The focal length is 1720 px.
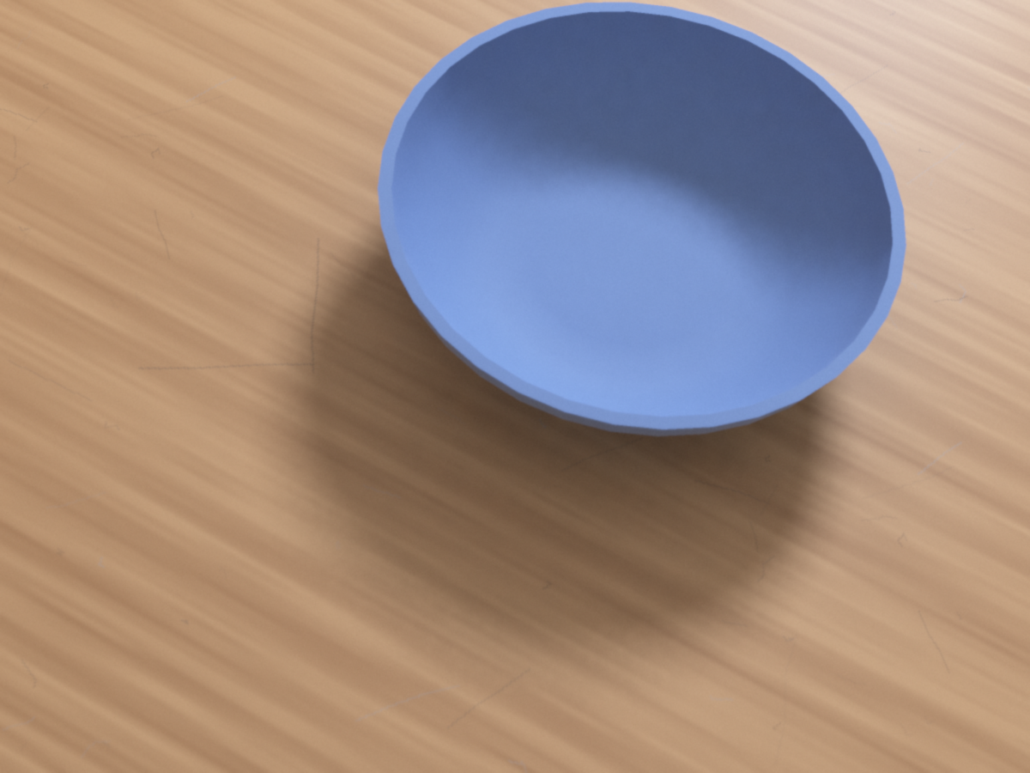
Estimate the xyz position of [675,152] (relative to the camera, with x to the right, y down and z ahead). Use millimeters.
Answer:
(39, -57, 415)

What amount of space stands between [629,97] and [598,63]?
1.1 centimetres

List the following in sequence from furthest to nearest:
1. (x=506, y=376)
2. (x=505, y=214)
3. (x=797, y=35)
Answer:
(x=797, y=35), (x=505, y=214), (x=506, y=376)

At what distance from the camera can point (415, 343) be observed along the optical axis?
0.386 m

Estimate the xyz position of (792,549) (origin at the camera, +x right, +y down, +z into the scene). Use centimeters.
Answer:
(6.0, 3.5, 36.8)

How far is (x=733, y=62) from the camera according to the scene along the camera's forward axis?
1.344 feet

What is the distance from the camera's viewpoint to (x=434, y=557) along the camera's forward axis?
1.179ft

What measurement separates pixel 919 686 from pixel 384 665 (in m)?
0.110

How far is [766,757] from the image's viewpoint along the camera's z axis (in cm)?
34.3

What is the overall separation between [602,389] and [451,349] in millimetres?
40

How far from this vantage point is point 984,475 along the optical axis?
383 mm

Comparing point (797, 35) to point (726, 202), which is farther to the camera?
point (797, 35)

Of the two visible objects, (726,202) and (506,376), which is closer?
(506,376)

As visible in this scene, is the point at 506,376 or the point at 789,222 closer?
the point at 506,376

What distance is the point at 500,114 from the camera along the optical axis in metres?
0.407

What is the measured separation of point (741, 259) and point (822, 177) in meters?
0.027

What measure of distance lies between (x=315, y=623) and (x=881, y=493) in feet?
0.416

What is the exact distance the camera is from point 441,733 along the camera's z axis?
339mm

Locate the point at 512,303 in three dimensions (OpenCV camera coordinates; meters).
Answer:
(0.000, -0.019, 0.390)

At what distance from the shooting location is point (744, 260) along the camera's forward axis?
0.402 meters

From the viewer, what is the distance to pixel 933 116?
437mm

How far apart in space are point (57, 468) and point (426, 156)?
0.352ft

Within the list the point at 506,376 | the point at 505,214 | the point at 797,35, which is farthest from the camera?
the point at 797,35
